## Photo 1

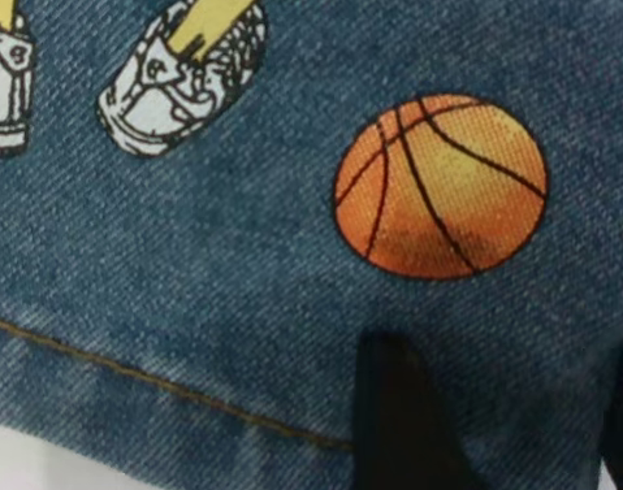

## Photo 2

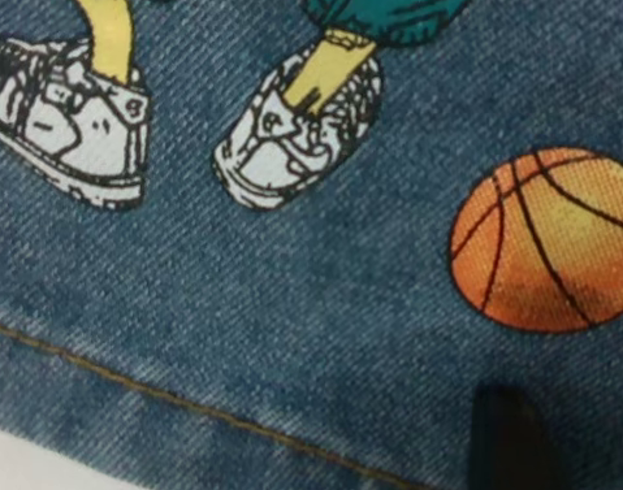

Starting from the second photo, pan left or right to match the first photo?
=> Right.
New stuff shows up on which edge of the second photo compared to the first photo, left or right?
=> Left.
